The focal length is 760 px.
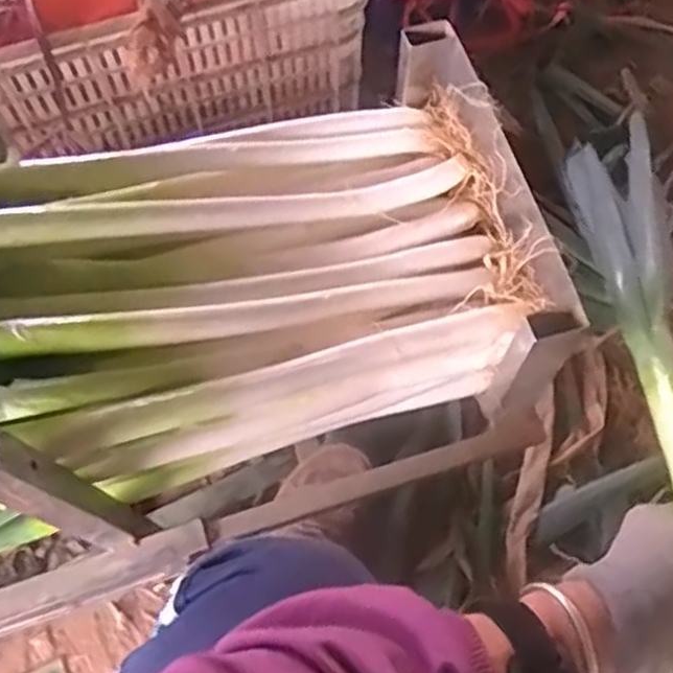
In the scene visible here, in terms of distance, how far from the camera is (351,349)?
1.736 ft

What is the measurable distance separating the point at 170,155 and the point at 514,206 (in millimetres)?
273

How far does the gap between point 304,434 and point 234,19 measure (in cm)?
42.4

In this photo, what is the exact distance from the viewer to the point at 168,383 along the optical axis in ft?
1.673

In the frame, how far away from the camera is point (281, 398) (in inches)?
20.99

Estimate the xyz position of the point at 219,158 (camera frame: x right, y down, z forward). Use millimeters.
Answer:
(-93, -144, 609)

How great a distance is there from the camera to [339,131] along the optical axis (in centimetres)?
63.0

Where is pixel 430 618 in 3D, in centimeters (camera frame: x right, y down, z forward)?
(4.3, 12.6, 35.0)

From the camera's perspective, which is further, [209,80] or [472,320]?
[209,80]

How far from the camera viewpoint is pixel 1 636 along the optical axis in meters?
0.587

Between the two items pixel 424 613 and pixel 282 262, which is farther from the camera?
pixel 282 262

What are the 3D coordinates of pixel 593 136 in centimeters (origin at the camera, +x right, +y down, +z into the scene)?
(34.0, -26.5, 97.8)

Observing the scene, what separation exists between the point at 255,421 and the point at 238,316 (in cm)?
7.8

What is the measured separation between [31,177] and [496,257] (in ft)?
1.139

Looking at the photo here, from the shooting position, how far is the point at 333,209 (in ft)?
1.976

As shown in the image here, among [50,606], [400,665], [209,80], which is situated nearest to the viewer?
[400,665]

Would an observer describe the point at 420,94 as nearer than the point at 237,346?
No

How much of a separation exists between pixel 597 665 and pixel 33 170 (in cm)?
47.2

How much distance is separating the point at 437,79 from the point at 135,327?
0.326 m

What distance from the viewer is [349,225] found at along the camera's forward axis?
1.999 ft

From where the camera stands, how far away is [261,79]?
2.789 ft

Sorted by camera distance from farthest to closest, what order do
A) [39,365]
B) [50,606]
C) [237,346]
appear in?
[50,606], [237,346], [39,365]

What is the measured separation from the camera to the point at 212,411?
515 mm
